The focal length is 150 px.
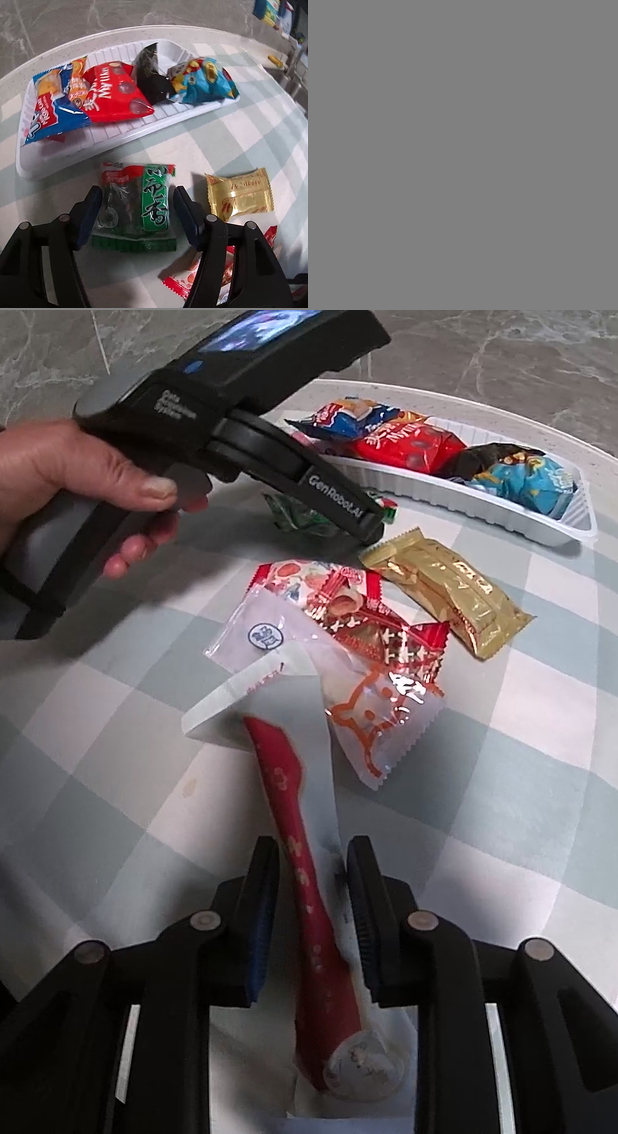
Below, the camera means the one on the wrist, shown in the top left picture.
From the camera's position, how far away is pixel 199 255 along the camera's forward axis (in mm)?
93

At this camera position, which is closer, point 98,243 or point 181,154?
point 98,243

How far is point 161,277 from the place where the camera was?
9.1 centimetres

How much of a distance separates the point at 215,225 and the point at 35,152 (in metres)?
0.201

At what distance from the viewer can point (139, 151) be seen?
141 millimetres

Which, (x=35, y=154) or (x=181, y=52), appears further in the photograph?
(x=181, y=52)

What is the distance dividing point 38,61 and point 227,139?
1.115 ft

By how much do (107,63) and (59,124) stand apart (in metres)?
0.110

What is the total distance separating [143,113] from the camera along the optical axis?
149 mm

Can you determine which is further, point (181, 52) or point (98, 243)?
point (181, 52)

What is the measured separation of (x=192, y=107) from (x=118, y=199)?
147 mm

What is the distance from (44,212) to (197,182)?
14.9 cm

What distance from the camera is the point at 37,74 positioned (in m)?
0.141

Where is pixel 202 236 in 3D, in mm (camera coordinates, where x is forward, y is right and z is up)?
(67, 27, -44)

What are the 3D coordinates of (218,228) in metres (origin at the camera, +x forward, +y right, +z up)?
(0.066, 0.037, -0.040)

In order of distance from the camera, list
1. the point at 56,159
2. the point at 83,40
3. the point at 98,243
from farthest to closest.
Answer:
the point at 83,40 → the point at 56,159 → the point at 98,243

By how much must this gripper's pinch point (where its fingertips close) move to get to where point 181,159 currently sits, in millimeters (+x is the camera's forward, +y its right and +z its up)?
(8, 42, 30)

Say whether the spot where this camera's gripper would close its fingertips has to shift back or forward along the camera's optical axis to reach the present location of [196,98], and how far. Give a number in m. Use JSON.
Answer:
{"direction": "forward", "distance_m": 0.044}

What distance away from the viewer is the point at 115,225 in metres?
0.099

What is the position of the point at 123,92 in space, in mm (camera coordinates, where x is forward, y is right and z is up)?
(142, -31, 66)

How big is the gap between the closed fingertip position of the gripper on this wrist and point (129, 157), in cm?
3.4

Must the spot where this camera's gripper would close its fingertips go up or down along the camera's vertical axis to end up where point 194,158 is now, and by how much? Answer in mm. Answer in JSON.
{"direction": "up", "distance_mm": 30}

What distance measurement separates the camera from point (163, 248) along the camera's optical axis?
0.095 m

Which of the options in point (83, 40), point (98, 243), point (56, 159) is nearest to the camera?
point (98, 243)

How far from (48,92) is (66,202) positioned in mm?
107

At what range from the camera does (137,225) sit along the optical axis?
99 millimetres

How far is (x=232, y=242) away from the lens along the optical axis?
0.064m
